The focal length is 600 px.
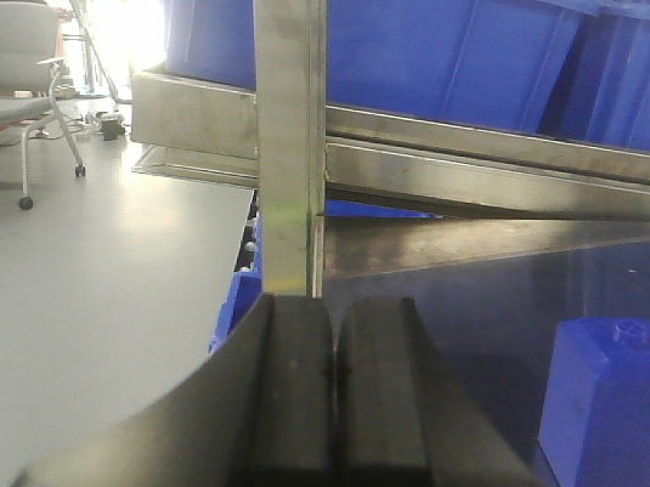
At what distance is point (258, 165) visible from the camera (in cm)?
55.5

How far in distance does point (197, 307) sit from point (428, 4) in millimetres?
1299

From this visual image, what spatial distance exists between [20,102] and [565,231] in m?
2.44

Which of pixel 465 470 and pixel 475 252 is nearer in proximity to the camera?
pixel 465 470

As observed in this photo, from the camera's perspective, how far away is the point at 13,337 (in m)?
1.60

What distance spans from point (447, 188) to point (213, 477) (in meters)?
0.55

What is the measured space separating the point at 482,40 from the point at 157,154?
36.5 centimetres

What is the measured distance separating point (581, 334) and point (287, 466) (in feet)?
0.74

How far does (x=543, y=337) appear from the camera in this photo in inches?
15.60

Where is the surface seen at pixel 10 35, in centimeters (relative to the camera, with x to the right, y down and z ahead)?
(-138.2, -91.3, 259.6)

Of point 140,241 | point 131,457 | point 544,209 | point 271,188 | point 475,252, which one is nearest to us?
point 131,457

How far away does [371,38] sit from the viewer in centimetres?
62.4

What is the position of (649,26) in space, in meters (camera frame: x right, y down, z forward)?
(0.324, -0.218, 0.598)

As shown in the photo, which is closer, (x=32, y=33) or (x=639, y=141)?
(x=639, y=141)

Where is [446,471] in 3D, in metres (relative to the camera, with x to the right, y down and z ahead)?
(0.013, 0.025, 0.070)

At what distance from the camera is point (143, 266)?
6.455 feet

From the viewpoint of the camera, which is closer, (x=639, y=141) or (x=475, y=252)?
(x=475, y=252)

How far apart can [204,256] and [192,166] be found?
1.47m

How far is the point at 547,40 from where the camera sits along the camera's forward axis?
0.65 meters

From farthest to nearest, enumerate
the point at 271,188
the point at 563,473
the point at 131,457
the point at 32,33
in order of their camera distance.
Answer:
the point at 32,33 → the point at 271,188 → the point at 563,473 → the point at 131,457

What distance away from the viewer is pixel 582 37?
0.67 m

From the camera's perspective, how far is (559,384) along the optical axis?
275 millimetres

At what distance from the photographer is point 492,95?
2.177 ft
